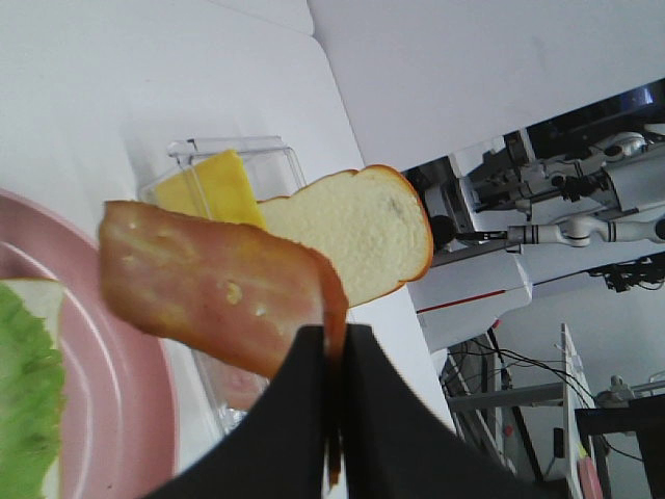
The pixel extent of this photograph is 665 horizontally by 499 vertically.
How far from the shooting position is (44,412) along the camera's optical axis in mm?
208

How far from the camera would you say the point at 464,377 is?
10.892 ft

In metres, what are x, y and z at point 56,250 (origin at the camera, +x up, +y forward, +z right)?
(-0.011, 0.240, -0.127)

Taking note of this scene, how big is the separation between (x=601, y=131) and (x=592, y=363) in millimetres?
1479

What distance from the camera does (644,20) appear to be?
0.55 metres

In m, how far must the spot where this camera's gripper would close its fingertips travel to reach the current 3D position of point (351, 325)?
0.01

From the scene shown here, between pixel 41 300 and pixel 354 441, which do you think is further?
pixel 41 300

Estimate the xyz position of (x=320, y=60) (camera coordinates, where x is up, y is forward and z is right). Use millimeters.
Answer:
(215, 666, -13)

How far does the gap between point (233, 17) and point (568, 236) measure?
1357 millimetres

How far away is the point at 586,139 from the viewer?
288.8 cm

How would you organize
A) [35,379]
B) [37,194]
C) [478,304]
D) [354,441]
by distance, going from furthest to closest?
[478,304], [37,194], [35,379], [354,441]

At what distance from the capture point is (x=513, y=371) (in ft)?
11.32

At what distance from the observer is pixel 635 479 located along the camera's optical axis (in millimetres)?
2793

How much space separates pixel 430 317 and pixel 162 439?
1668 millimetres

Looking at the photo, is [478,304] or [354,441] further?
[478,304]

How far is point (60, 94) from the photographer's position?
0.981 feet

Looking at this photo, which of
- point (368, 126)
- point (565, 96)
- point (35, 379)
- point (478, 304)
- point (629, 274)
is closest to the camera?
point (35, 379)

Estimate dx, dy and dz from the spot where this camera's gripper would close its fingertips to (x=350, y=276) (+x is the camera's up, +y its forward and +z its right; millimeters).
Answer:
(-6, 270, 16)

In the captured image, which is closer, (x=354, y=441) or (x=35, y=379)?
(x=354, y=441)

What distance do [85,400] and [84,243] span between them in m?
0.08

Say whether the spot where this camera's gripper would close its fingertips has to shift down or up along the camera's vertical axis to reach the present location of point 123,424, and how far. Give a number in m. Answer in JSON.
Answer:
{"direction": "down", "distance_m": 0.066}

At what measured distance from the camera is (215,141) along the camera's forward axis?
33.2 centimetres

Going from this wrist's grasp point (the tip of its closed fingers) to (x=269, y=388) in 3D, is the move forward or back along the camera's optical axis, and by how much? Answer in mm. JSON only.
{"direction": "back", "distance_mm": 32}

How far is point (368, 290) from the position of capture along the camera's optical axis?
0.39 meters

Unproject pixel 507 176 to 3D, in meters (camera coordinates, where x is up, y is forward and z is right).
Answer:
(0.264, 2.692, 0.926)

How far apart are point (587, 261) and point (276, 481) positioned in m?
1.93
